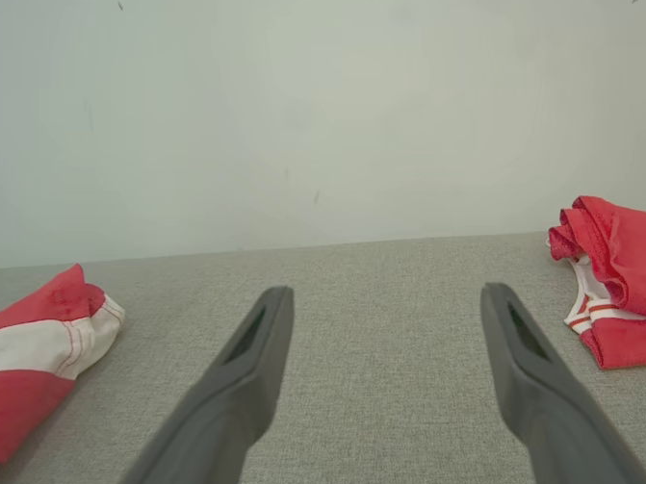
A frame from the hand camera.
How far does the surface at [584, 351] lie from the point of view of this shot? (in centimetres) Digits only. 25.7
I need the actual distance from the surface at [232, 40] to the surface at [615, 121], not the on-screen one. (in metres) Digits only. 0.454
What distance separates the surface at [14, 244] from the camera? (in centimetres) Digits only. 74.7
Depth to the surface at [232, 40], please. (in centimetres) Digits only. 57.9
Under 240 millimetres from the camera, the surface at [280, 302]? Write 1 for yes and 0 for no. 1
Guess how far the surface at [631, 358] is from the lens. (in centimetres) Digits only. 23.6
